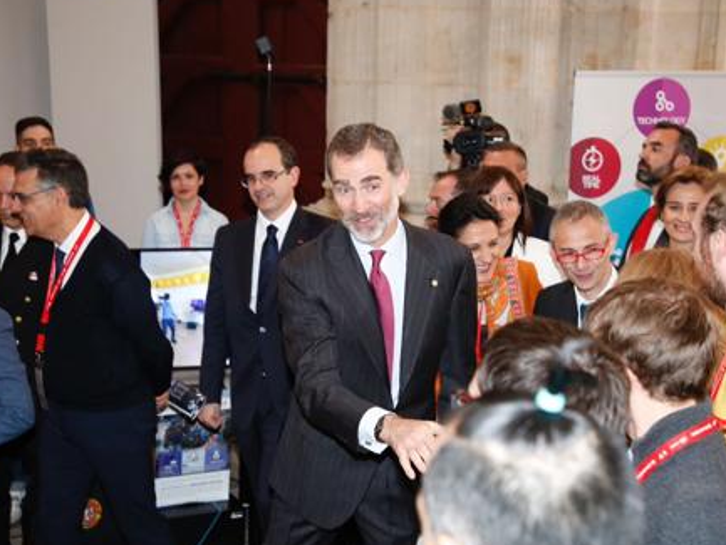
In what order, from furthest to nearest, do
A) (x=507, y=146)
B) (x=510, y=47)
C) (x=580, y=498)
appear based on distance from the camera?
(x=510, y=47), (x=507, y=146), (x=580, y=498)

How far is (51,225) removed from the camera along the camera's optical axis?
3.32 meters

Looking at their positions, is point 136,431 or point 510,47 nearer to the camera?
point 136,431

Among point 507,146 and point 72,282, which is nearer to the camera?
point 72,282

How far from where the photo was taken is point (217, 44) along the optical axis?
787cm

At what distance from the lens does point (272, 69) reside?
278 inches

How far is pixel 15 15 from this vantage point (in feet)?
24.4

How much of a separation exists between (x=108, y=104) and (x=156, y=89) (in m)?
0.37

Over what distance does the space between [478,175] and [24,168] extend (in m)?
1.89

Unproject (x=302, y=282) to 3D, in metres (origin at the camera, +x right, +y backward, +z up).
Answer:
(-0.17, -2.69, -0.03)

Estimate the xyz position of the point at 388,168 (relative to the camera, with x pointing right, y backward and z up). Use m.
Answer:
(0.07, -2.72, 0.30)

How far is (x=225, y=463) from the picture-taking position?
408cm

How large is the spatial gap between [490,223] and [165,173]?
2699 millimetres

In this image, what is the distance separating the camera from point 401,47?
615 centimetres

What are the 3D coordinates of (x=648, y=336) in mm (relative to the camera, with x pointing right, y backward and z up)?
(536, -1767, -120)

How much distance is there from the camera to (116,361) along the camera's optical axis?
3.33 m

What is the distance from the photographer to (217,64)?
7.86 meters

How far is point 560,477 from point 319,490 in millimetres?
1679

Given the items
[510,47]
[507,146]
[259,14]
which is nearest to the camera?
[507,146]

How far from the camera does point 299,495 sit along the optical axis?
8.90ft

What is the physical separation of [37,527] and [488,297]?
6.14 feet

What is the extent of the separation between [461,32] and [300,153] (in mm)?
2056
